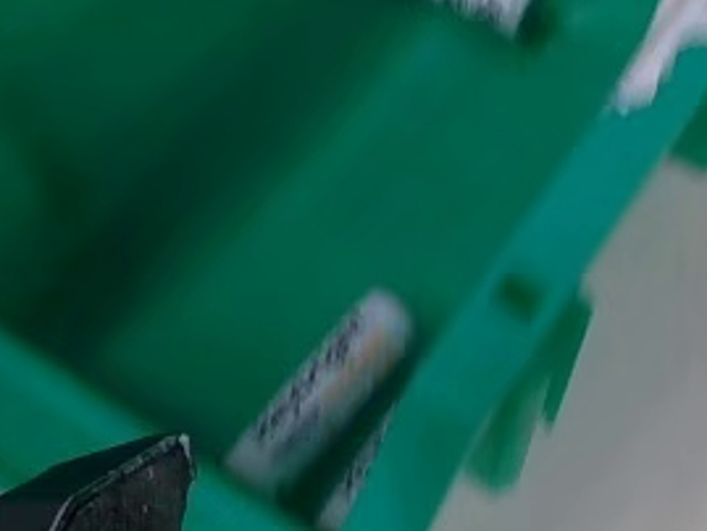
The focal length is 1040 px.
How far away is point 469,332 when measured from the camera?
16.8 centimetres

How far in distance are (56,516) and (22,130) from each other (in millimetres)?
164

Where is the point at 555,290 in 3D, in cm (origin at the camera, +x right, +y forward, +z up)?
(3.4, 17.2, -0.4)

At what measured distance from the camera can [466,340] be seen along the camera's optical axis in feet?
0.546

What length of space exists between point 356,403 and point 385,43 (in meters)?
0.111

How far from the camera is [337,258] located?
0.835 ft

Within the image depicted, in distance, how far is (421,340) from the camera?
242 mm

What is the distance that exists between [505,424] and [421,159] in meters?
0.103

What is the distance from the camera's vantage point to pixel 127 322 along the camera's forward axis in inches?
9.45

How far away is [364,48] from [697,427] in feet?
0.450

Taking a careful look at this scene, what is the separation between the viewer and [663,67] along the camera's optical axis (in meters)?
0.202

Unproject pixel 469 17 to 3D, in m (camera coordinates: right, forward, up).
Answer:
(0.032, 0.296, 0.068)

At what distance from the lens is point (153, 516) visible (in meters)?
0.090

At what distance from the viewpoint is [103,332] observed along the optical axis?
0.781ft

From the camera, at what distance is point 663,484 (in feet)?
0.708

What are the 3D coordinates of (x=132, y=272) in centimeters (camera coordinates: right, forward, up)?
(-5.2, 24.8, -0.2)
